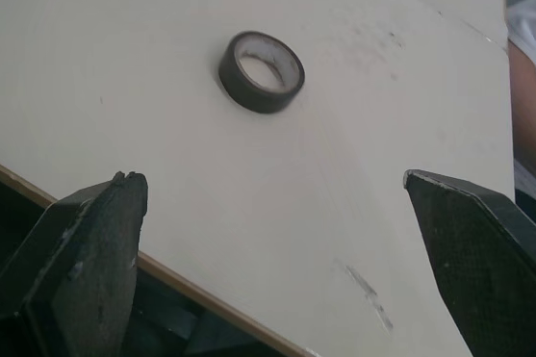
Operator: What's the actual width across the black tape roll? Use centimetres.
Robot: About 5 centimetres, judging by the image.
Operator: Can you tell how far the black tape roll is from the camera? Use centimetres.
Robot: Close to 24 centimetres.
